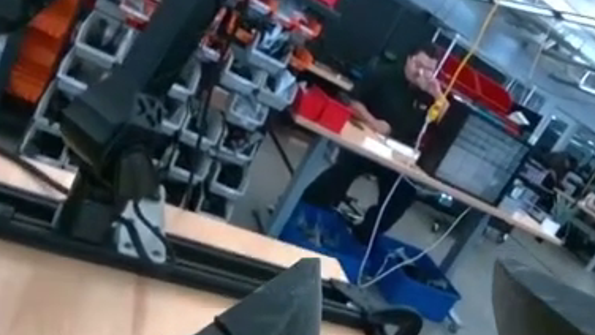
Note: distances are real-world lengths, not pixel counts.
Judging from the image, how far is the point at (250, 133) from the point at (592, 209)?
Approximately 12.8 feet
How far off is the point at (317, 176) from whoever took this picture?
Approximately 8.9 feet
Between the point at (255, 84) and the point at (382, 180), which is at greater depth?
The point at (382, 180)
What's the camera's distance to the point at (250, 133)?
Approximately 7.5 feet
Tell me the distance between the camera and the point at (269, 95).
Approximately 7.1 feet
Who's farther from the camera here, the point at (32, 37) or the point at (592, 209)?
The point at (592, 209)
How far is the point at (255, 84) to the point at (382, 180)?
Approximately 3.0 feet
